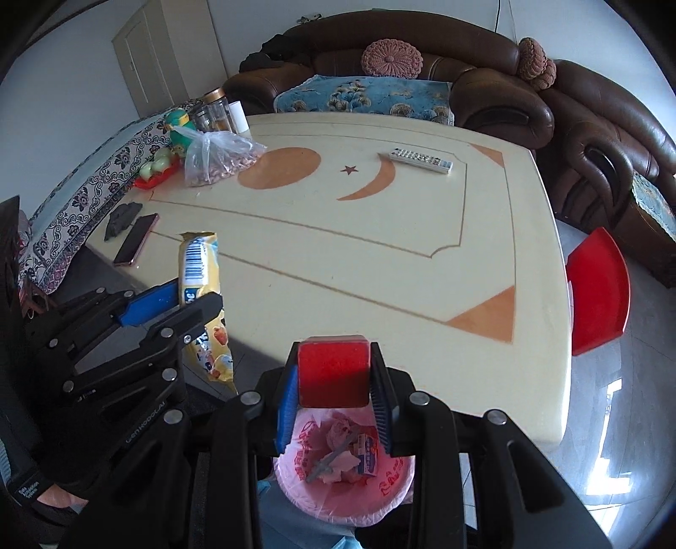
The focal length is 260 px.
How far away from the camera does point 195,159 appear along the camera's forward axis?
54.4 centimetres

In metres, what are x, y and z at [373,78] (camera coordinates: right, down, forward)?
(0.213, -1.140, 1.088)

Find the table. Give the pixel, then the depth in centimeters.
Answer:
(380,262), 37.7 centimeters

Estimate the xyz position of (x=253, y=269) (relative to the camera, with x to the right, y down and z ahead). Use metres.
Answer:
(-0.130, -0.025, 0.399)

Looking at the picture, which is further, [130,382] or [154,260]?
[154,260]

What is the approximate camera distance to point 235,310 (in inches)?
14.22

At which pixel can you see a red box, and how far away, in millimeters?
[332, 372], 103 millimeters

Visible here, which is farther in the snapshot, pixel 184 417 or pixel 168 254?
pixel 168 254

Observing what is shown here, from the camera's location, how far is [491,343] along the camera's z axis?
0.287 m

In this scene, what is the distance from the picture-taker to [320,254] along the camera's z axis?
39.8 cm

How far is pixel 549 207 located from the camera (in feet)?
1.350

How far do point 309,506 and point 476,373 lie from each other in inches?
14.91

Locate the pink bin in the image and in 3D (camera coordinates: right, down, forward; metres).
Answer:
(342, 487), at (0.019, 0.493, 0.492)

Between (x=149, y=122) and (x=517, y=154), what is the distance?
2334 mm

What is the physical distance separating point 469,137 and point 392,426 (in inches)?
31.22

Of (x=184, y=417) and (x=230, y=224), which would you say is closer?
(x=184, y=417)

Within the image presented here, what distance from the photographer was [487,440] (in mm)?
57

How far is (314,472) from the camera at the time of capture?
47.2cm

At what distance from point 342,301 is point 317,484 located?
1.455ft

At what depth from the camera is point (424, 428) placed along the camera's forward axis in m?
0.067
